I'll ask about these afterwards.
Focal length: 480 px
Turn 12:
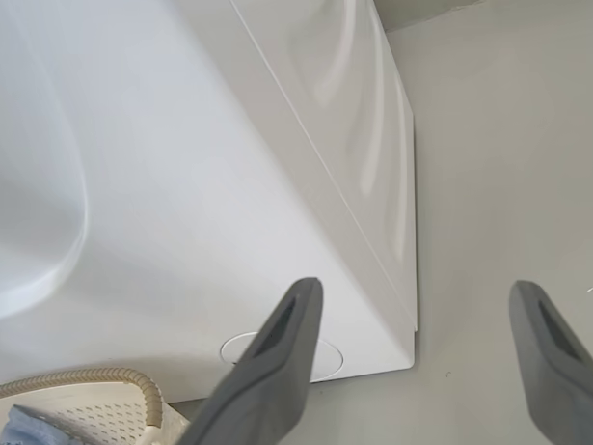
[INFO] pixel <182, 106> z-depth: 25 cm.
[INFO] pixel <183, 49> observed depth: 23 cm.
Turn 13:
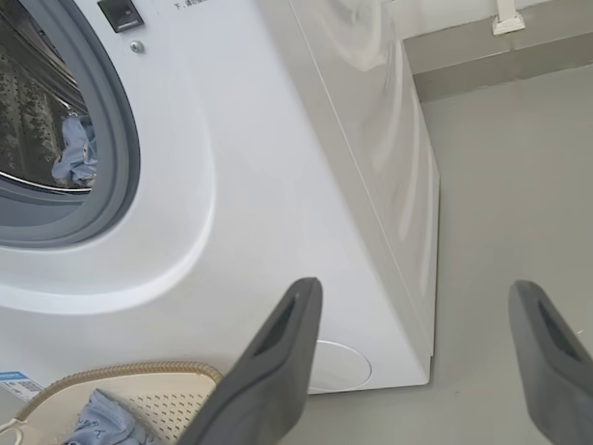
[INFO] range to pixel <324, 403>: 59 cm.
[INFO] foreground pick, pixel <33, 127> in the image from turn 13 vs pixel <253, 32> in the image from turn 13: Pixel <253, 32> in the image from turn 13.
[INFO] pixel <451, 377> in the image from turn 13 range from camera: 54 cm.
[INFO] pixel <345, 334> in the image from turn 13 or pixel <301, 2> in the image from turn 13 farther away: Pixel <345, 334> in the image from turn 13.
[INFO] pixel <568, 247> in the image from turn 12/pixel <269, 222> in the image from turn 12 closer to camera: Pixel <269, 222> in the image from turn 12.
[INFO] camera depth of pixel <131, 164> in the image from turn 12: 28 cm.
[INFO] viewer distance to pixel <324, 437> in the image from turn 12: 46 cm.
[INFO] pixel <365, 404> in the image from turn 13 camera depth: 57 cm.
